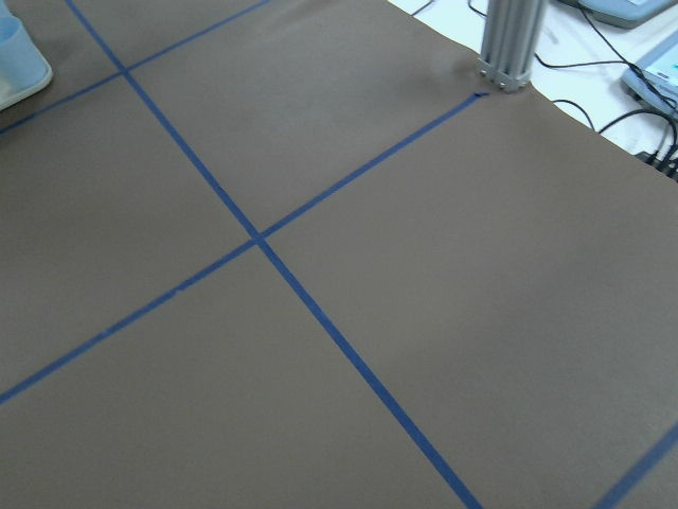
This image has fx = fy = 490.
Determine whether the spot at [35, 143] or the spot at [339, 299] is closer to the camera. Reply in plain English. The spot at [339, 299] is closer to the camera.
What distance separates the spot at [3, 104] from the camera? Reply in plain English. Approximately 0.721 m.
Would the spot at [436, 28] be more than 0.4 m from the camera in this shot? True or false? true
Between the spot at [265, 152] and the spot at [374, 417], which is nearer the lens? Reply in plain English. Should be the spot at [374, 417].
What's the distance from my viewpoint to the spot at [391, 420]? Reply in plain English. Estimated at 0.431 m.
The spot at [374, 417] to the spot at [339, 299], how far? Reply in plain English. ~0.122 m
